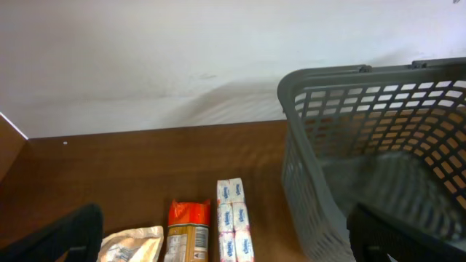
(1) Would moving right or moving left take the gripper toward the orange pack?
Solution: Left
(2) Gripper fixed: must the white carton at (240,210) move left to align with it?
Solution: Yes
